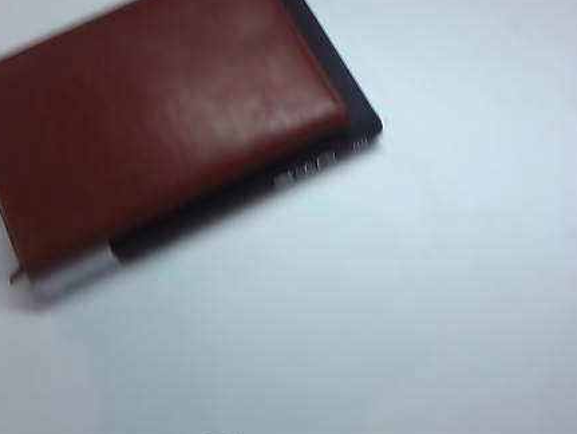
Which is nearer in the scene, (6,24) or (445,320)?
(445,320)

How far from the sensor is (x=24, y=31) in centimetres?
46.4

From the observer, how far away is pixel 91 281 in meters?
0.40

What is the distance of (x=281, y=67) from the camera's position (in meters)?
0.39

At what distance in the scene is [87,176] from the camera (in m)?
0.38

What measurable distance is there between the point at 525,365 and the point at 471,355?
3.2 centimetres

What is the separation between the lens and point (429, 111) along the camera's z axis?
0.43 m

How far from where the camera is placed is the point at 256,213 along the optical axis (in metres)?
0.41

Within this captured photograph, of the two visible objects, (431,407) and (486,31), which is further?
(486,31)

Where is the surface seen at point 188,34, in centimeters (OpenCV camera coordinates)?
(-6.7, -12.2, 40.3)

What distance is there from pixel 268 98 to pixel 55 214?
15.1 centimetres

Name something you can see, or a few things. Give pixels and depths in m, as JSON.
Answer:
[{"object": "red book", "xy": [151, 106], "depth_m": 0.389}, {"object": "black book", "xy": [325, 46], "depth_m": 0.420}]

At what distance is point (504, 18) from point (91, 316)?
1.174ft

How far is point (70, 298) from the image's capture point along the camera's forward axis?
40.0 cm

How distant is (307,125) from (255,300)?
118 mm

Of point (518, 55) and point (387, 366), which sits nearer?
point (387, 366)

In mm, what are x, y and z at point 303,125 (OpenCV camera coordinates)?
(9, -58, 382)

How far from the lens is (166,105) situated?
388 millimetres
